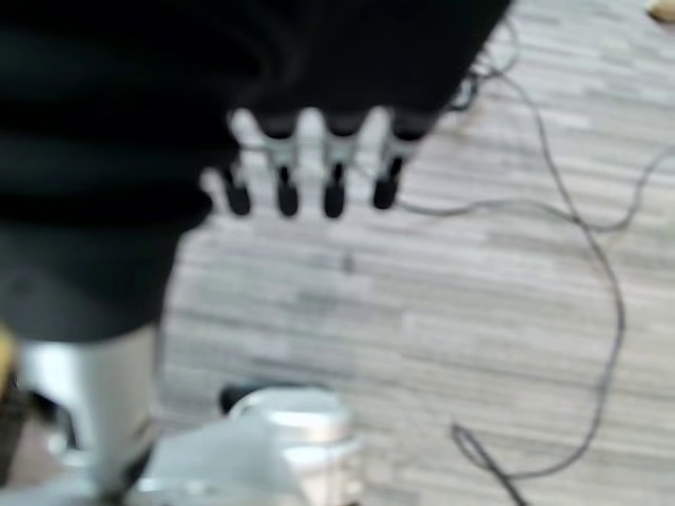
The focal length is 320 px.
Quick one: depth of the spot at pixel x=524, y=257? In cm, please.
49.2 cm

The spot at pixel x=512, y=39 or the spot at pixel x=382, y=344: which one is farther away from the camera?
the spot at pixel x=512, y=39

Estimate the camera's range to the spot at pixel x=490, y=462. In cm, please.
40.3 cm

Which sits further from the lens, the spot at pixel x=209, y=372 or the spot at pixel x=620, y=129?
the spot at pixel x=620, y=129

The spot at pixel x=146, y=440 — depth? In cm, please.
7.4 cm

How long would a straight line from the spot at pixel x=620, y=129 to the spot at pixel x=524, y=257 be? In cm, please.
32.9 cm

